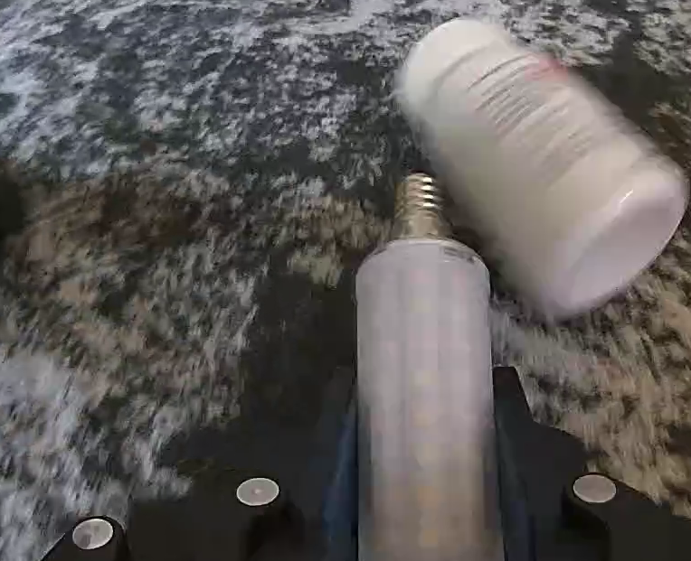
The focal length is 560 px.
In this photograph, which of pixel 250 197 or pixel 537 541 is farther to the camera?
pixel 250 197

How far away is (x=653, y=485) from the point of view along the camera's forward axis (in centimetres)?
10.3

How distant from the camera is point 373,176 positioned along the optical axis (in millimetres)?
157

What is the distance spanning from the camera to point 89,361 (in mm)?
138

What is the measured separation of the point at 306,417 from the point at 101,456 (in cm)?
5.4

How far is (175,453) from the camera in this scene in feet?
0.405

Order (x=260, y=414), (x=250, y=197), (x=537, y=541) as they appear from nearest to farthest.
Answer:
(x=537, y=541), (x=260, y=414), (x=250, y=197)

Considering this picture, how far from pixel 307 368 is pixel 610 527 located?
8.0cm

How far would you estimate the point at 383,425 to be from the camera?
102 mm

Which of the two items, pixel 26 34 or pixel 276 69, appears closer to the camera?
pixel 276 69

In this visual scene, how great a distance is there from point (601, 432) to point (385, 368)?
0.171ft

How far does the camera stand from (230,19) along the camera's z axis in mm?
210

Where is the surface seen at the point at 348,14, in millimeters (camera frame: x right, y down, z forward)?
(-1, -104, 200)

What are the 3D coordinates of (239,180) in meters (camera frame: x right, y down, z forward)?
(-0.032, -0.029, 0.163)

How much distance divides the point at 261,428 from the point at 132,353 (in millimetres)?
42

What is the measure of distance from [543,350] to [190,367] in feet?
0.281

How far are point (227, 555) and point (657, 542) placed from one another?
0.058m

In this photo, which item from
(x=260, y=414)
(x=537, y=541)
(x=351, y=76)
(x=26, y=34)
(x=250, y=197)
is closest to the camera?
(x=537, y=541)

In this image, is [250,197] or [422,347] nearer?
[422,347]

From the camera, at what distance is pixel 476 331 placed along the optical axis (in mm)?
108

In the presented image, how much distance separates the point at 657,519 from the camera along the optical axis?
65mm

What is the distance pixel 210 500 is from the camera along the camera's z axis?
3.06 inches

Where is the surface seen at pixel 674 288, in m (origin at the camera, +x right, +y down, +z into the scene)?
(0.085, 0.003, 0.126)
